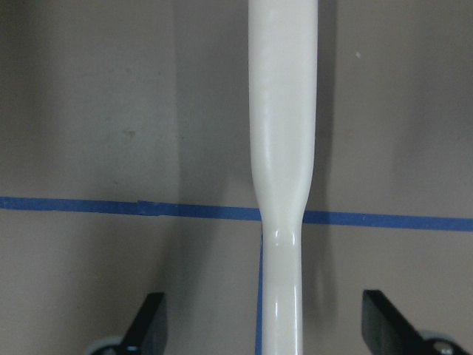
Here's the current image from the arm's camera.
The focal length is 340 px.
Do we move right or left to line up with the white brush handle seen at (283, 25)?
Right, that's it.

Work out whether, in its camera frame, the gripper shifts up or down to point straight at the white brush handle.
Shift up, then it points at the white brush handle.

